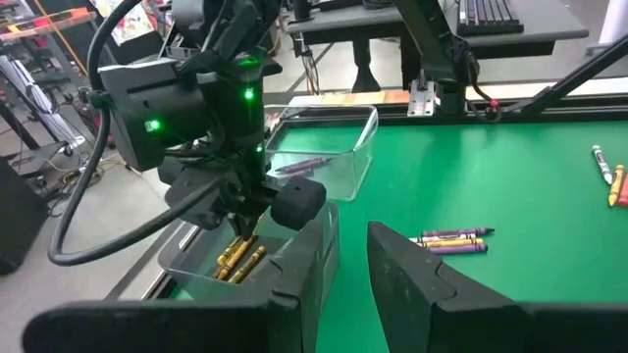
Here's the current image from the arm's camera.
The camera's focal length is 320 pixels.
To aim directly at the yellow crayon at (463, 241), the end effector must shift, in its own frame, down.
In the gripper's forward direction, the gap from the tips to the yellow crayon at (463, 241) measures 25.3 cm.
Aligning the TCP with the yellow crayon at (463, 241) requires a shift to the right.
